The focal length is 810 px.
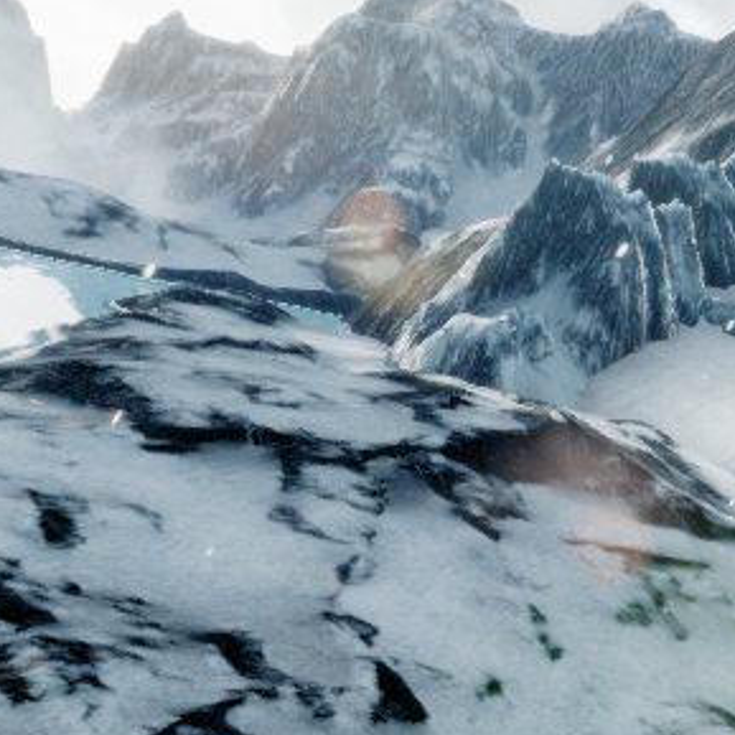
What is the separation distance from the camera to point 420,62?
71373mm

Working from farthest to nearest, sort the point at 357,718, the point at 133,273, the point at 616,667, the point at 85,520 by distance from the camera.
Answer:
the point at 133,273 → the point at 85,520 → the point at 616,667 → the point at 357,718

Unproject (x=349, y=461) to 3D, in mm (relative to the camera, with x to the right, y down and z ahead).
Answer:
(-185, 1239, 10923)

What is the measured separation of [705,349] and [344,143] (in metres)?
48.6

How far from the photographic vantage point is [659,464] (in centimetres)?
1468

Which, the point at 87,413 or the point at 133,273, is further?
the point at 133,273

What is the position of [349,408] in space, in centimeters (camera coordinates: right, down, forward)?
(-23, 65, 1326)

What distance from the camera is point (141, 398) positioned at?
1218 cm

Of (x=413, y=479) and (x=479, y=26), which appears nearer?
(x=413, y=479)

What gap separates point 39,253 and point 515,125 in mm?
47170

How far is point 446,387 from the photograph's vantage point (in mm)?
16355

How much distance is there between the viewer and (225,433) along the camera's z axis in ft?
36.8

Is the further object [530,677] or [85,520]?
[85,520]

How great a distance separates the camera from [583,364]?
2307 centimetres

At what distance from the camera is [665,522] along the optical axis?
450 inches

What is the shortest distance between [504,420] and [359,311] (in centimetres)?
2141

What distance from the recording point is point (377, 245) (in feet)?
160

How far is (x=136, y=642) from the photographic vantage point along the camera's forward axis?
5647 millimetres

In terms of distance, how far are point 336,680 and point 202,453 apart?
527 cm

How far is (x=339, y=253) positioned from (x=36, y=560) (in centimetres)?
4190

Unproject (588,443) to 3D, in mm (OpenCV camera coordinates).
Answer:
(3694, 1259, 13127)

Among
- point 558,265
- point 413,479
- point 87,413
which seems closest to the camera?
point 413,479

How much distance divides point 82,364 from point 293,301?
24.4 metres
